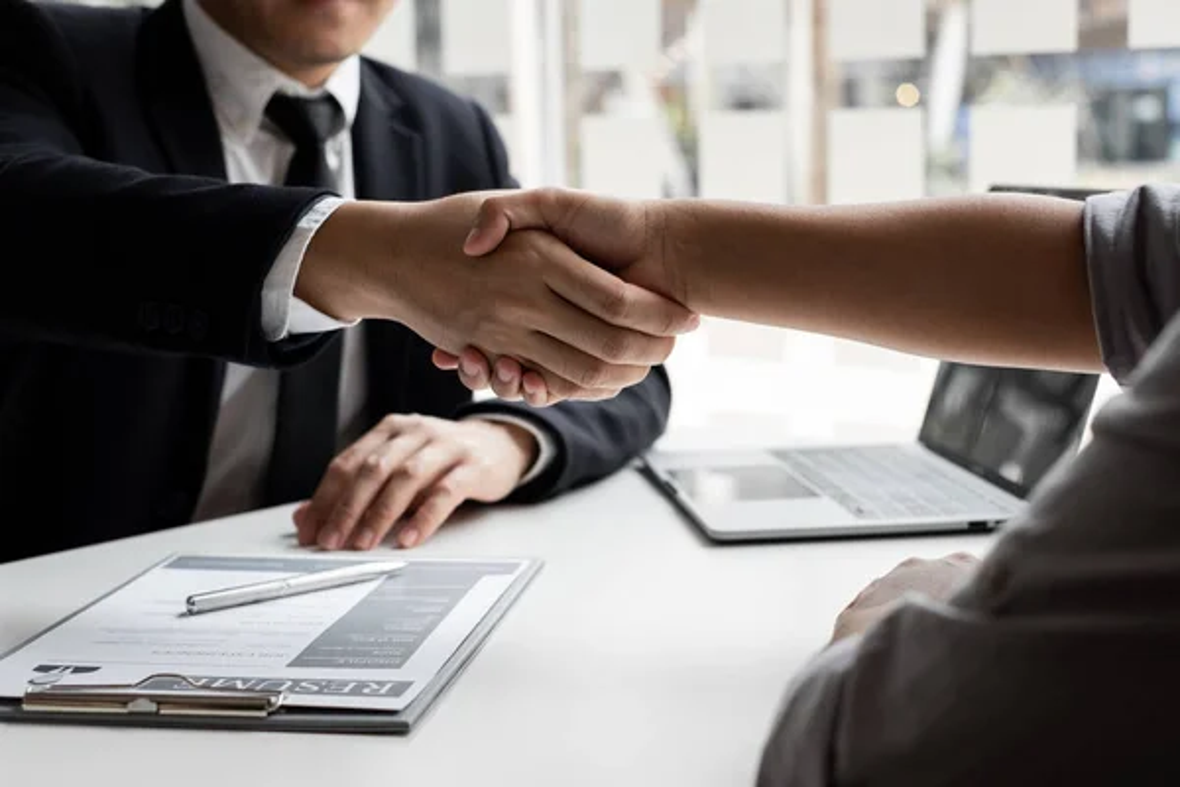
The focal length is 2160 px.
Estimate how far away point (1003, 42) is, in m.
1.908
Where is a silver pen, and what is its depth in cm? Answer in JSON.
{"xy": [290, 587], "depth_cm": 118.9}
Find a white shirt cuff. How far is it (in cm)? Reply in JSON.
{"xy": [286, 276], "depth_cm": 129.2}
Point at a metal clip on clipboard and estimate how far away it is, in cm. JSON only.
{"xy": [152, 699], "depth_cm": 104.0}
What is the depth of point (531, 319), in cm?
135.0
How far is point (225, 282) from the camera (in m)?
1.270
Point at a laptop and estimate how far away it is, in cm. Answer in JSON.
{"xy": [893, 481], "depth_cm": 142.6}
